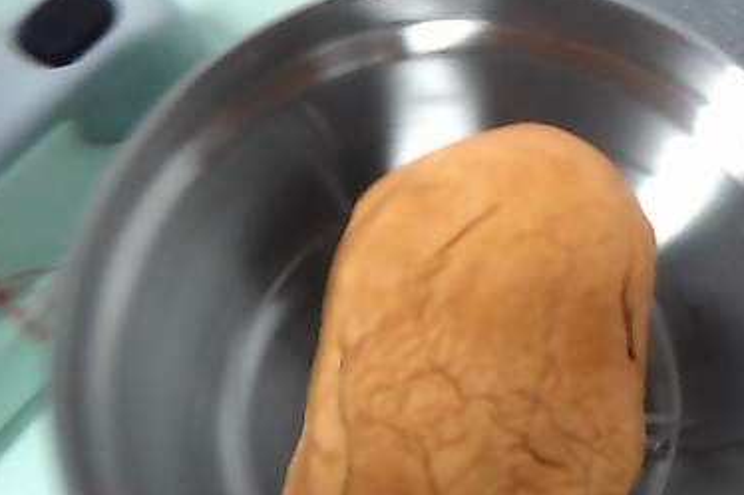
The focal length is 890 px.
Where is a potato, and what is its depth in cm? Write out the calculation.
Location: (466, 460)
Edge pixels: (309, 397), (638, 469)
Size in pixels = sqrt((638 - 309)^2 + (469 - 397)^2) = 337 px
Real size ≈ 4.3 cm
Depth = focal length * real size / size in pixels = 890 * 4.3 / 337 = 11.4 cm
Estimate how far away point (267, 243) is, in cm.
20.9
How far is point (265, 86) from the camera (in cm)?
18.5
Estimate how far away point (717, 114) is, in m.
0.184
